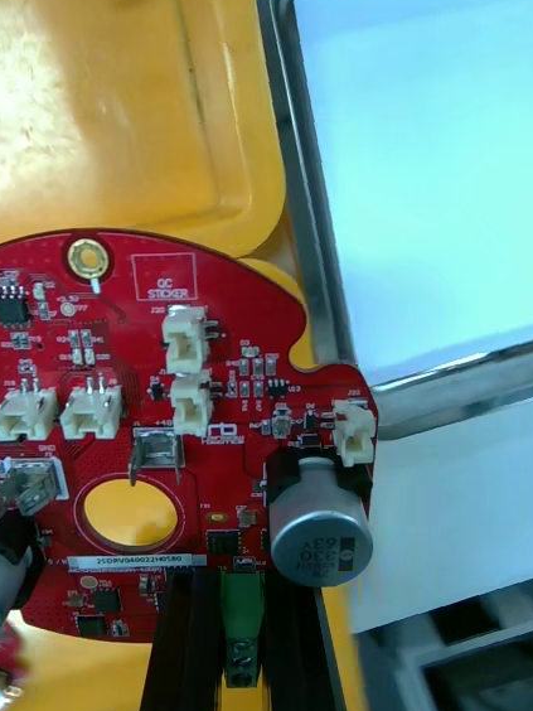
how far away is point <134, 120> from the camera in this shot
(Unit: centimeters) Looks like 23.8 centimeters.
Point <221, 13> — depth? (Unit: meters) 0.176 meters from the camera.
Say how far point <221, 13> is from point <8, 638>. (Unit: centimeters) 34.9 centimeters or so.
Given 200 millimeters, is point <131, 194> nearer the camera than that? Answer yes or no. No
